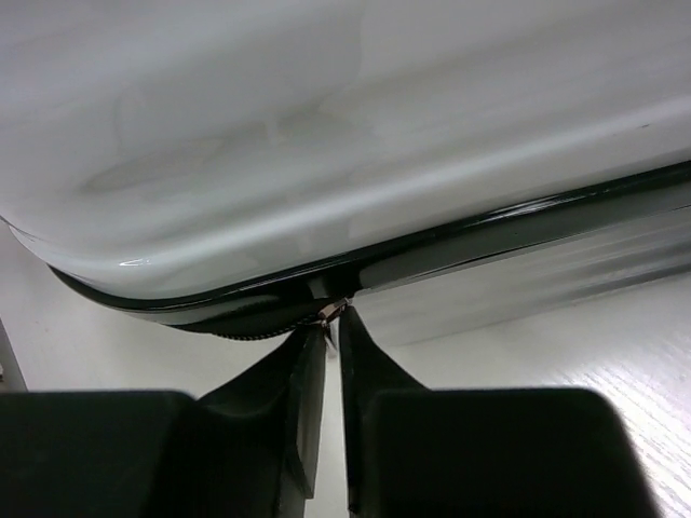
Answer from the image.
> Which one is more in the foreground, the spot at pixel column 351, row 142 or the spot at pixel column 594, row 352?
the spot at pixel column 351, row 142
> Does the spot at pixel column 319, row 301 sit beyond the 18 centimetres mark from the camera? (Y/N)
N
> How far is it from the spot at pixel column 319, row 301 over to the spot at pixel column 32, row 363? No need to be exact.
roughly 28 centimetres
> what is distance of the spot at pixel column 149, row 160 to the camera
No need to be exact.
roughly 8 centimetres
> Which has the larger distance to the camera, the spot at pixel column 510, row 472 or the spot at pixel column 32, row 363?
the spot at pixel column 32, row 363
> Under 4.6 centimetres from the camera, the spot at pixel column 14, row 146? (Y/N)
N
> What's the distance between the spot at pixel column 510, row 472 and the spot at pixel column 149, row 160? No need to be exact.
roughly 8 centimetres
